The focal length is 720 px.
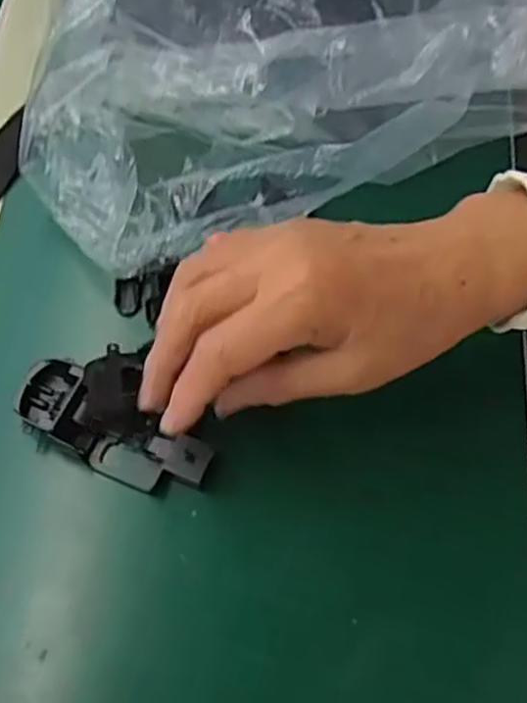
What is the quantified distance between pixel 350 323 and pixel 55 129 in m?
0.216

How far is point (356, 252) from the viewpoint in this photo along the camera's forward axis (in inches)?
11.22

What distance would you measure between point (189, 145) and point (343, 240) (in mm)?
188

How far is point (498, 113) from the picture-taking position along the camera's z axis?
0.430 m

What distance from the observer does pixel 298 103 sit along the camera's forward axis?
1.363ft

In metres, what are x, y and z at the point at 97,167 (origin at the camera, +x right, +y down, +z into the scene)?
(-0.094, -0.102, 0.404)

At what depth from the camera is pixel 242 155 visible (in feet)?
1.420

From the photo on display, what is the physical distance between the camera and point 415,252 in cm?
29.4

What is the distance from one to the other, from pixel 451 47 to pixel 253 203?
4.92 inches

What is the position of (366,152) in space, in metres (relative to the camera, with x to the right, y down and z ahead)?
(0.056, -0.110, 0.415)

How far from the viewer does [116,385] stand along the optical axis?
340mm

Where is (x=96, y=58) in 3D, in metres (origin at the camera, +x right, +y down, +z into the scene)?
(-0.088, -0.152, 0.379)

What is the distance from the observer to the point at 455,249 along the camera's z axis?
0.975 feet

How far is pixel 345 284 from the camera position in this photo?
0.903 ft

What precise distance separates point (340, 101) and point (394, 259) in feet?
0.437

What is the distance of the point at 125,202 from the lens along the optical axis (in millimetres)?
396

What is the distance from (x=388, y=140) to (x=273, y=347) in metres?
0.188

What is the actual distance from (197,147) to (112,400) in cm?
18.3
